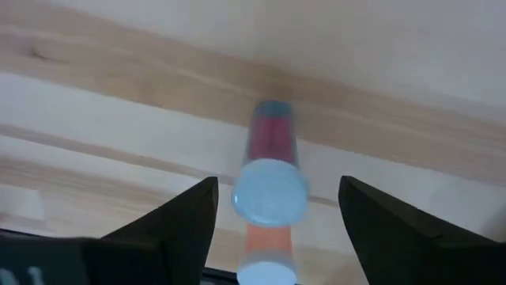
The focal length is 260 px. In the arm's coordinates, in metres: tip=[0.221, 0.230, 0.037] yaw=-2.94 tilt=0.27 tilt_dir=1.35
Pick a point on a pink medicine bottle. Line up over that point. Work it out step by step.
Pink medicine bottle: at (269, 171)
Where the gripper would land: (279, 186)
Offset right in the picture: about -0.004 m
Offset up in the picture: about 0.021 m
Picture right, in the arm's axes = (cos(yaw), sin(yaw)) = (cos(-2.94), sin(-2.94)) = (-0.980, -0.200)
Picture up, in the arm's axes = (-sin(yaw), cos(yaw)) = (0.200, -0.980)
Move = offset right * picture right + offset up * picture up = -0.004 * (-0.980, -0.200) + 0.021 * (0.200, -0.980) = (0.008, -0.020) m
Goal = tip + move = (0.221, 0.230) + (0.008, -0.020) = (0.229, 0.210) m
Distance to move = sqrt(0.008^2 + (-0.020)^2) = 0.022 m
Lined up before the move (within 0.02 m)? 0.022 >= 0.02, so no
